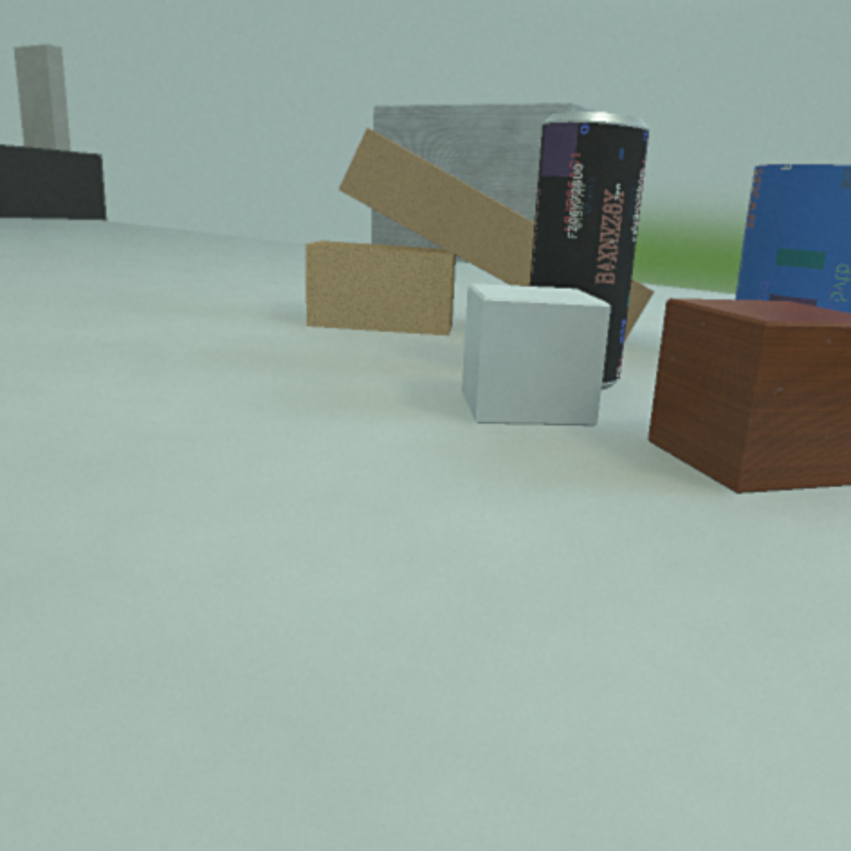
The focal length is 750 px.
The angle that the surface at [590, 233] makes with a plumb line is 0 deg.
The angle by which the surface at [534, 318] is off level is 90 deg.
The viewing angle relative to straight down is 74 deg.
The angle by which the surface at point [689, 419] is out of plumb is 0 deg.
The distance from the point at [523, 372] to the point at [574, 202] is 10 centimeters.
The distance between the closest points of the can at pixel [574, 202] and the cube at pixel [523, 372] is 1 centimeter.
